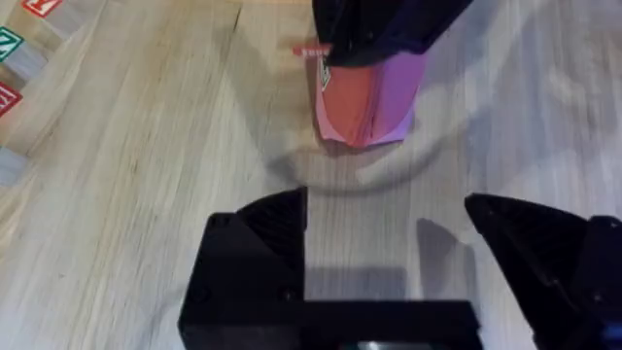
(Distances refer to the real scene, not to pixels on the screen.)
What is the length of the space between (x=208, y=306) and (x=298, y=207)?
0.069 metres

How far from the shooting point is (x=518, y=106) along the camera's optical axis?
1.071 ft

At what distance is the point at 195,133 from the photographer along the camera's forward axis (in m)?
0.317

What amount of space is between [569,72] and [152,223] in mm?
405

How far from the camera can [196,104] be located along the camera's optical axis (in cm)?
32.7

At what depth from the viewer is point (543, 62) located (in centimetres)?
34.2

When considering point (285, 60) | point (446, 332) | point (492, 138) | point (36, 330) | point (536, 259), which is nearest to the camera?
point (446, 332)

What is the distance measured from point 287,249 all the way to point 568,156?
0.966ft

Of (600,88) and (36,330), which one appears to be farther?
(600,88)

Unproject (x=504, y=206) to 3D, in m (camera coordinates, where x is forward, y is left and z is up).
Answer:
(0.178, -0.099, -0.014)

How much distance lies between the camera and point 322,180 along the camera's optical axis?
30.2 centimetres

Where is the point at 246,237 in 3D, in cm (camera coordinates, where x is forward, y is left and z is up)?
(14.0, 2.4, -2.3)

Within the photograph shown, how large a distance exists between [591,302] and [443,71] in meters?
0.263

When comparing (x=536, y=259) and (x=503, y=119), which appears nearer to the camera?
(x=536, y=259)

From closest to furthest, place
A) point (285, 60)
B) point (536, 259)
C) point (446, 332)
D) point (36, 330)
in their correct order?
point (446, 332), point (536, 259), point (36, 330), point (285, 60)

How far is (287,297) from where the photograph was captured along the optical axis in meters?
0.113

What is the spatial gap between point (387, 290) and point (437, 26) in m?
0.194

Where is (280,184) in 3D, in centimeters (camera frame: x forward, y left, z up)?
(30.1, 2.4, -0.4)

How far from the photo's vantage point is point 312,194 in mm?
298

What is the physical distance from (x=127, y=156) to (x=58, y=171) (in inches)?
2.33

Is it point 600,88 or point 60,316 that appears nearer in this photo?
point 60,316

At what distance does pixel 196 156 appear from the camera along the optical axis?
1.017 feet

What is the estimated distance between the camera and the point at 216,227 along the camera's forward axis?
0.147 m
